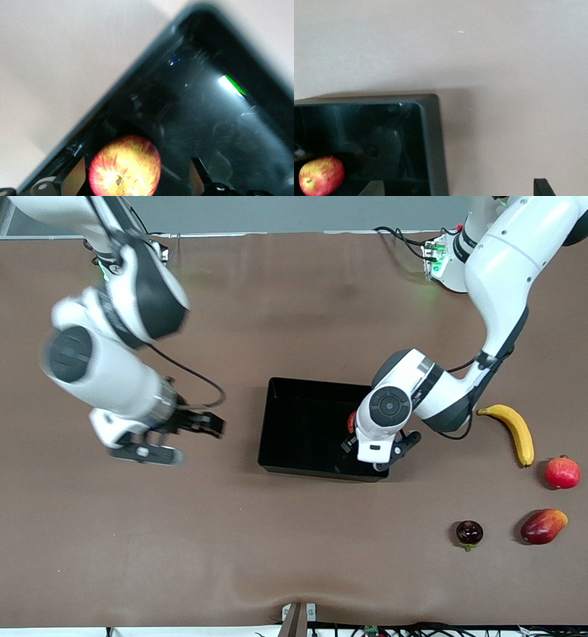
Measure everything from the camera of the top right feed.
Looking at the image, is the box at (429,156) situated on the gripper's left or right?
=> left
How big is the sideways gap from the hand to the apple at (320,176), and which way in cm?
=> left by 27.2
